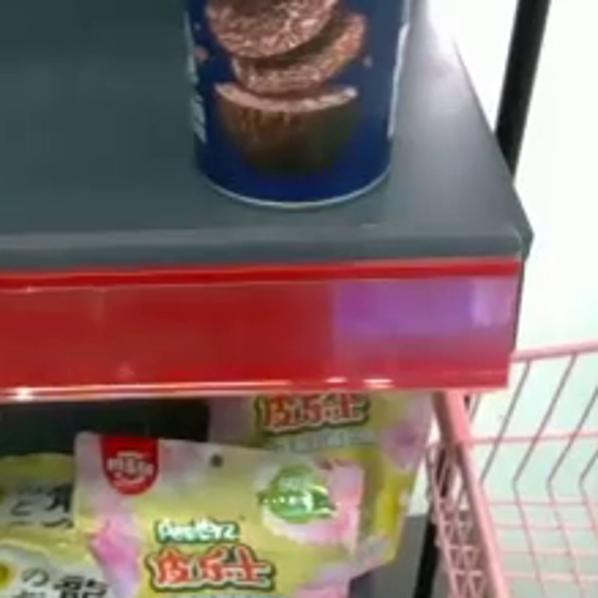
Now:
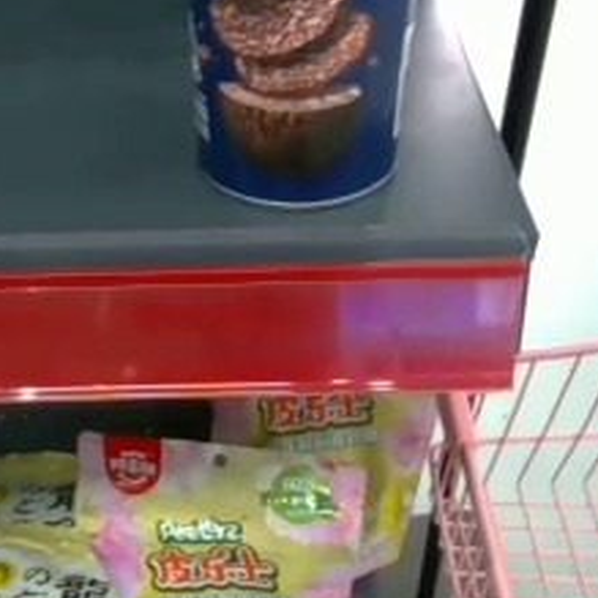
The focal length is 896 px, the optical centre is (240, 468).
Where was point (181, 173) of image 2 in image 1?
[178, 173]
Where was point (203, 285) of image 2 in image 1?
[200, 285]
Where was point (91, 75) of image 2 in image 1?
[87, 76]
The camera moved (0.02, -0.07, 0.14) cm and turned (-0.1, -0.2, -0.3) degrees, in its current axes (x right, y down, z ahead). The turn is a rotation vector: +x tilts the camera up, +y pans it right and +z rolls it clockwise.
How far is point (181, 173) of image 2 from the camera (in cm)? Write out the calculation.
Match in image 1: (178, 173)
Lens distortion: small
Without the rotation = (178, 173) rotated by (0.1, 0.2, 0.3) degrees = (183, 171)
Parallax in x = 183 − 181 = 2 px, too small to triangulate
Depth by eye ≈ 29.3 cm
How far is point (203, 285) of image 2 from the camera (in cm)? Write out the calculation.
Match in image 1: (200, 285)
Lens distortion: small
Without the rotation = (200, 285) rotated by (0.1, 0.2, 0.3) degrees = (204, 283)
Parallax in y = 283 − 285 = -2 px, too small to triangulate
Depth by eye ≈ 26.4 cm
